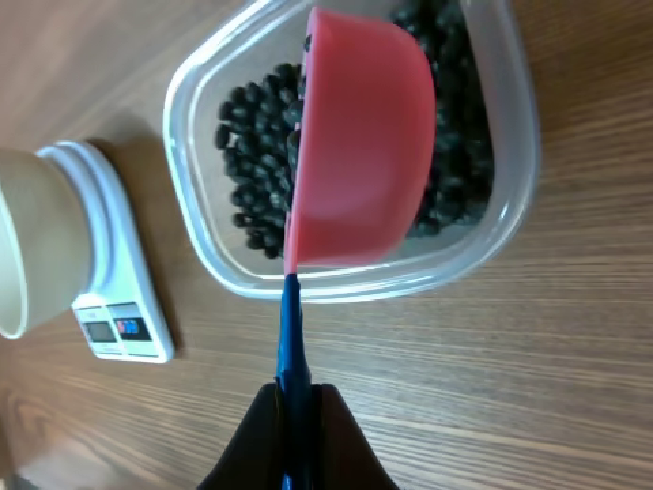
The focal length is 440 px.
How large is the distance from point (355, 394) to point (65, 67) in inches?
15.65

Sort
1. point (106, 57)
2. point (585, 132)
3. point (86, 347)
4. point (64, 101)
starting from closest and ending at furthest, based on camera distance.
point (585, 132), point (106, 57), point (64, 101), point (86, 347)

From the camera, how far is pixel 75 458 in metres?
0.663

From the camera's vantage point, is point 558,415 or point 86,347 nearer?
point 558,415

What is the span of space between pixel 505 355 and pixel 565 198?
0.262 feet

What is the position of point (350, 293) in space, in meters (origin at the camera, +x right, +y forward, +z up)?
(0.009, 0.170, -0.018)

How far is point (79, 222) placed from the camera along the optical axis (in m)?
0.351

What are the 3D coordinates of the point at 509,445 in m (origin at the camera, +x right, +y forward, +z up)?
(0.092, 0.226, -0.101)

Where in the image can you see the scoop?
(361,150)

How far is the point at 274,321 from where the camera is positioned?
0.310 m

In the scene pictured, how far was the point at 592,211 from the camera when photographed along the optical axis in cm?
18.2

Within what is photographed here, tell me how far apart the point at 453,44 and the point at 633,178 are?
0.085m

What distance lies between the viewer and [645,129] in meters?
0.166

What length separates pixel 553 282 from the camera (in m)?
0.196

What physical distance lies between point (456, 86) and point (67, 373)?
0.642 meters

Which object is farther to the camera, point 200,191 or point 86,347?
point 86,347

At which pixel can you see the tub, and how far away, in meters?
(416,278), 0.150 meters

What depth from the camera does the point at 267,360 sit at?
1.064ft

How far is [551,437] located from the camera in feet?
0.696
